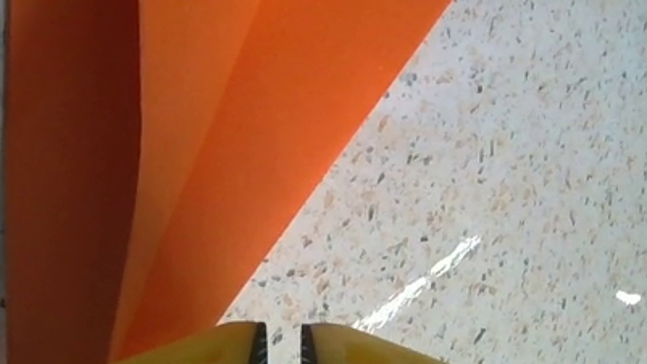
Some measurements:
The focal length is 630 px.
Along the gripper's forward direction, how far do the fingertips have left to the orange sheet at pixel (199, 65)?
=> roughly 3.1 centimetres
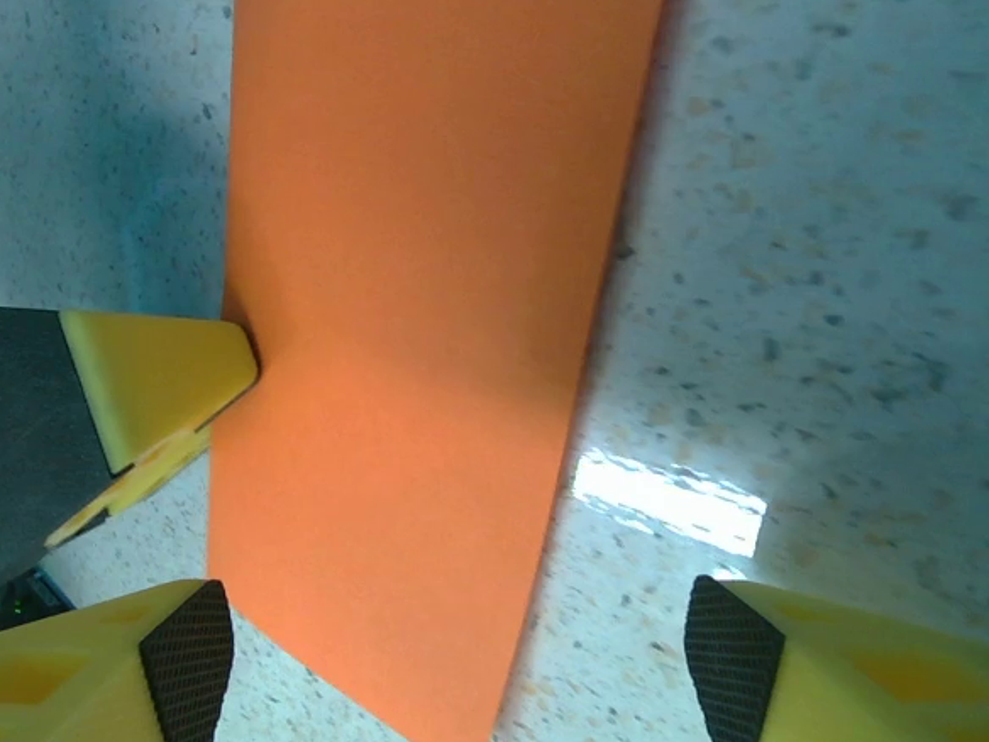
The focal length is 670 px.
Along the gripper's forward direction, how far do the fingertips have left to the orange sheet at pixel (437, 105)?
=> roughly 6.2 centimetres
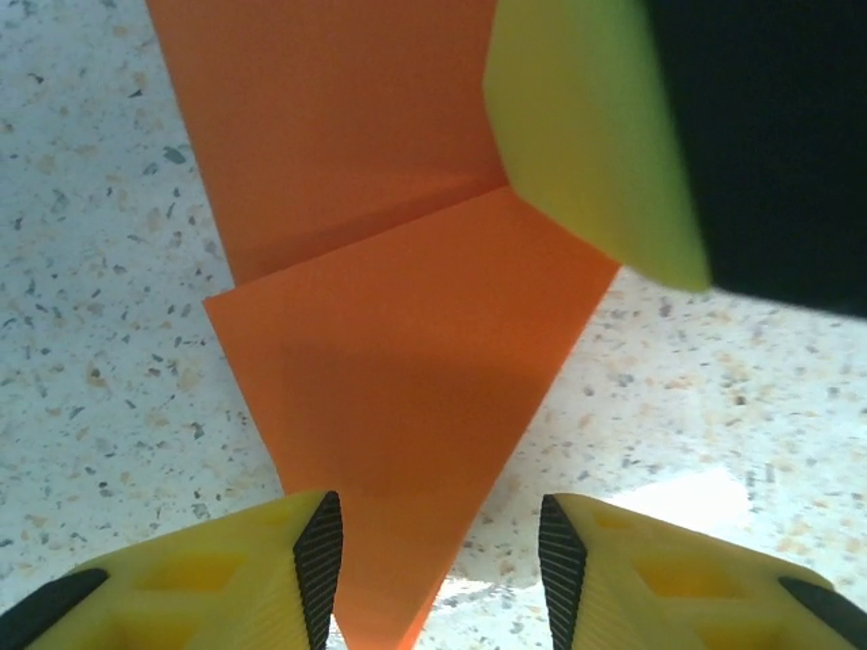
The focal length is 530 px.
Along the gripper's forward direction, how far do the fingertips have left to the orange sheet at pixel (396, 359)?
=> roughly 3.2 centimetres
